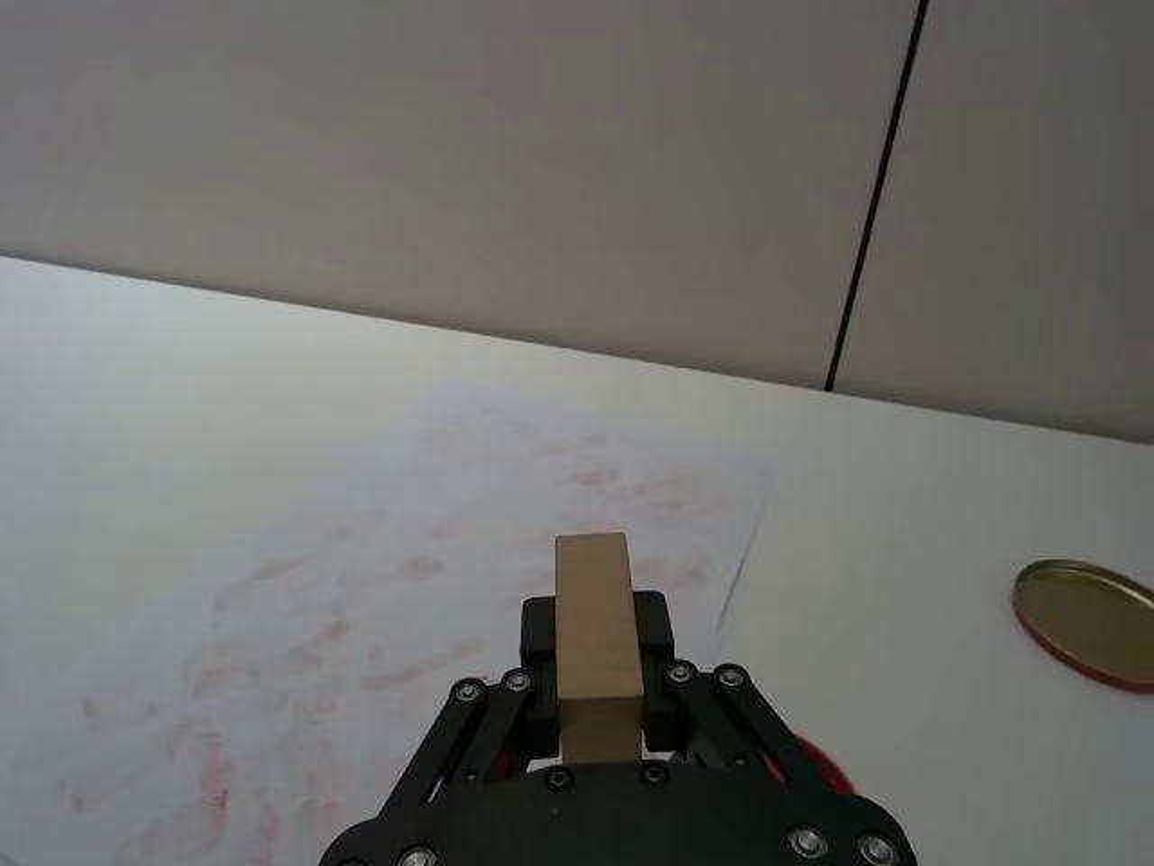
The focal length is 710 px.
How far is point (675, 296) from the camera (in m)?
0.45
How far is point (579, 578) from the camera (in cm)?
16.7
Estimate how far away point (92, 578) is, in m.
0.29
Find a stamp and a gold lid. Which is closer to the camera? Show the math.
Stamp: pixel (595, 623), depth ≈ 15.8 cm
Gold lid: pixel (1086, 619), depth ≈ 29.3 cm
Compare the depths: 15.8 < 29.3
Closer: stamp
